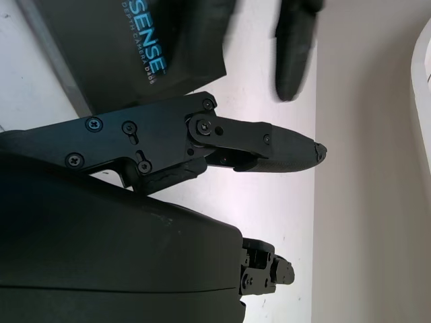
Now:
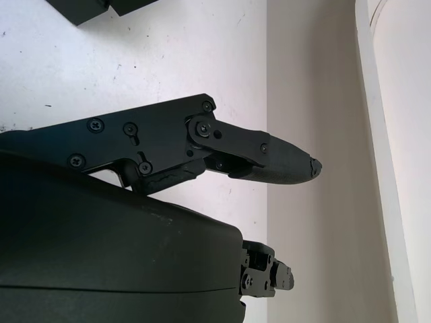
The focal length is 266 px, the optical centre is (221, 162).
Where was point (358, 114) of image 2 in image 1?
[417, 179]
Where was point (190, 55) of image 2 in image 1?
[245, 115]
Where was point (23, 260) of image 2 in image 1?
on the gripper
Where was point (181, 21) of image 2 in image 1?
[239, 83]
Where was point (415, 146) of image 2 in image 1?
out of view
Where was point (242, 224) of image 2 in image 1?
[286, 301]
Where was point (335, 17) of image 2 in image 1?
[386, 79]
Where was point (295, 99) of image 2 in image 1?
[343, 159]
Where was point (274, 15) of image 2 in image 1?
[320, 75]
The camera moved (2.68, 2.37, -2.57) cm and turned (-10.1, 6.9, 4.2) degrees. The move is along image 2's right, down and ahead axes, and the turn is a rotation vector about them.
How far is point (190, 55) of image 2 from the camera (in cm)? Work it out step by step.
Same point in image 1: (245, 115)
Lens distortion: small
Corrected for the turn = (245, 115) rotated by (10.1, -6.9, -4.2) degrees = (208, 64)
Parallax in x = 208 - 190 = 18 px
Pixels from centre = 208 - 221 = -13 px
Depth = (focal length * move right - pixels from centre * move ahead) / parallax = (266 * 2.68 - (-13) * (-2.57)) / 18 = (712.88 - 33.41) / 18 = 679.47 / 18 = 37.7 cm
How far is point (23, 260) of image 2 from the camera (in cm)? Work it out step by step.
Same point in image 1: it moves with the camera, so can't triangulate
Depth ~ 4.8 cm
